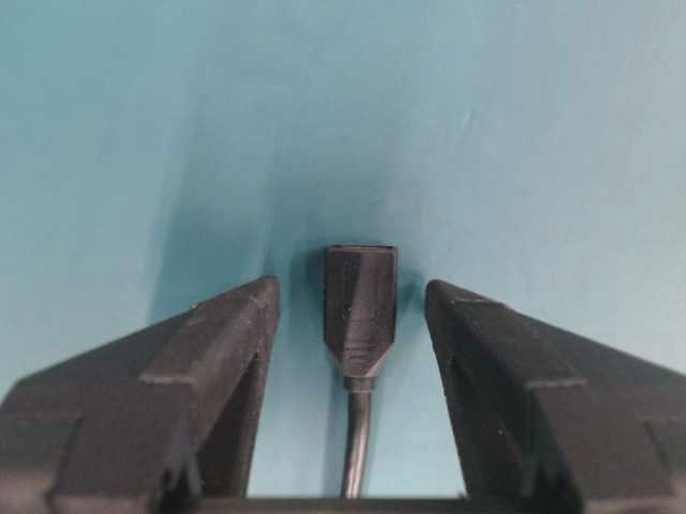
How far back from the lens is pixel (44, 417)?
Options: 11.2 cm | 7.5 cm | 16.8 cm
7.5 cm
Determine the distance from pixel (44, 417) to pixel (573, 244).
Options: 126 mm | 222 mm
126 mm
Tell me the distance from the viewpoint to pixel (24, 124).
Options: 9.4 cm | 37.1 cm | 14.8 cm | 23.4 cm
14.8 cm
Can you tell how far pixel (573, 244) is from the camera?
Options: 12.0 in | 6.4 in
6.4 in
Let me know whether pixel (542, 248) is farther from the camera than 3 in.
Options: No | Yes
Yes
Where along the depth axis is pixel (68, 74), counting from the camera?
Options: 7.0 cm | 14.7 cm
14.7 cm
